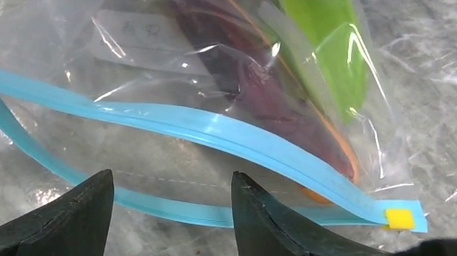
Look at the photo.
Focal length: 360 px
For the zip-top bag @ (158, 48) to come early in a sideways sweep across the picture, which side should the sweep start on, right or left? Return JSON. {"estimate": "left"}
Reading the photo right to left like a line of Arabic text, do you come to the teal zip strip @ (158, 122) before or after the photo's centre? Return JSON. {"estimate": "after"}
